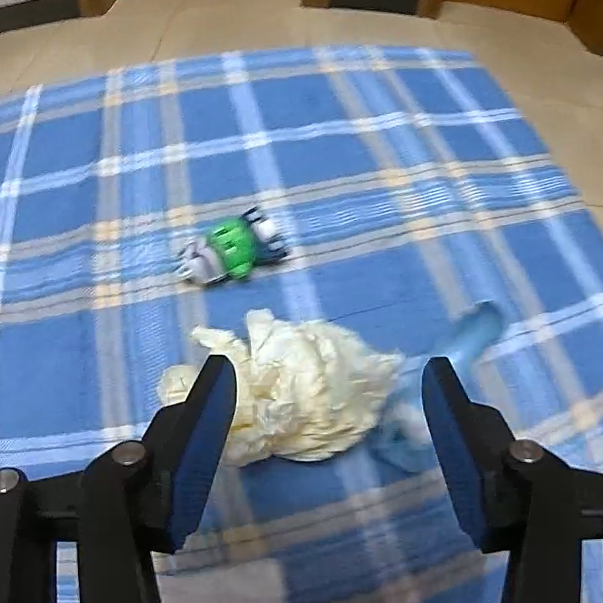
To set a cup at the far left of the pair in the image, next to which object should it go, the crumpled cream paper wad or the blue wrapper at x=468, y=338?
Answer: the crumpled cream paper wad
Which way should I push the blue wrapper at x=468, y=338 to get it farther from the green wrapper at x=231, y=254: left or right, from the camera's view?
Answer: right
